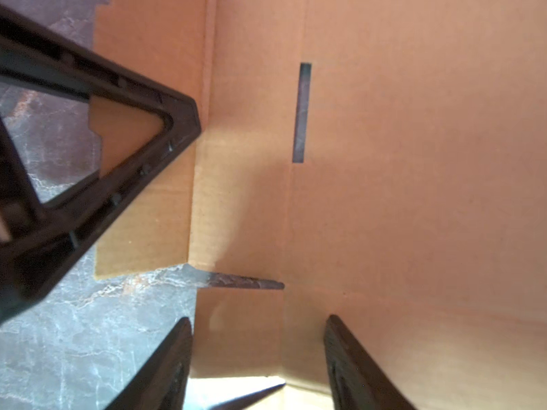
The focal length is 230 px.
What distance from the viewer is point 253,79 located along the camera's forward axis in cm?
10.4

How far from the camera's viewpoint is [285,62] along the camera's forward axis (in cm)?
10.4

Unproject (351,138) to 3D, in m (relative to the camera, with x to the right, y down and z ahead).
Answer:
(0.033, -0.027, 0.101)

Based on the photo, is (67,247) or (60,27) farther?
(60,27)

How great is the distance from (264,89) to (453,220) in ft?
0.31

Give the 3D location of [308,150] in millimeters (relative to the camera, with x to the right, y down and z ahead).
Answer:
(15, -23, 102)

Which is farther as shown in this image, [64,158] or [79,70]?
[64,158]

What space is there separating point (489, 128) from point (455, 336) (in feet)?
0.26

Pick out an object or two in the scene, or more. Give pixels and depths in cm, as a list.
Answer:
- paper box [429, 213]: 9.8 cm

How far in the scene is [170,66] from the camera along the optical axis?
0.298 ft

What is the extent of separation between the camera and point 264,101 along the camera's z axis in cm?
10.4

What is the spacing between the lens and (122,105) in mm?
77

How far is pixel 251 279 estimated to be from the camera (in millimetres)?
104

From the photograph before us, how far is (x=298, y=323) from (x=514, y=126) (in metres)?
0.11

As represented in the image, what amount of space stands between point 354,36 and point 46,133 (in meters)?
0.16

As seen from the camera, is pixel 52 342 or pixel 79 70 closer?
pixel 79 70

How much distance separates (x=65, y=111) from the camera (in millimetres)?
113

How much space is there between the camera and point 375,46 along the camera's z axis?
0.330 ft
